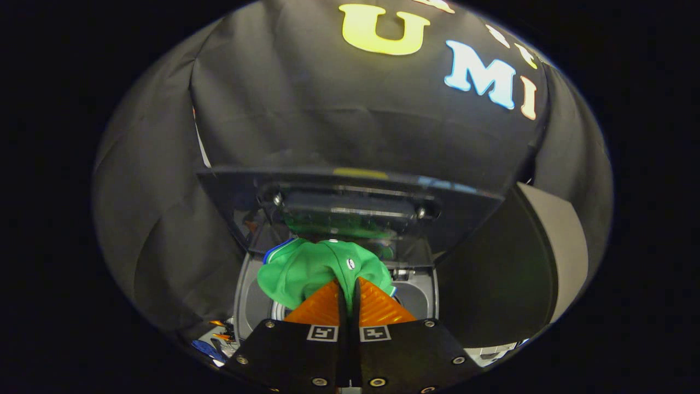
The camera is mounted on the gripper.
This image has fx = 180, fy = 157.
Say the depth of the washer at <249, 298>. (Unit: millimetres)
250 mm.
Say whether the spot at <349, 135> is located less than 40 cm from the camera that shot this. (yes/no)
No.
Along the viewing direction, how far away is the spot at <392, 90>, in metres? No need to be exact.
0.48 m.
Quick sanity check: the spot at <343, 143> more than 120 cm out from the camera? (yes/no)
No.
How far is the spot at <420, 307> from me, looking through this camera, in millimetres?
289 mm.
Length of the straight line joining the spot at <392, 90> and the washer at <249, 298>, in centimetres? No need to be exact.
76 cm.
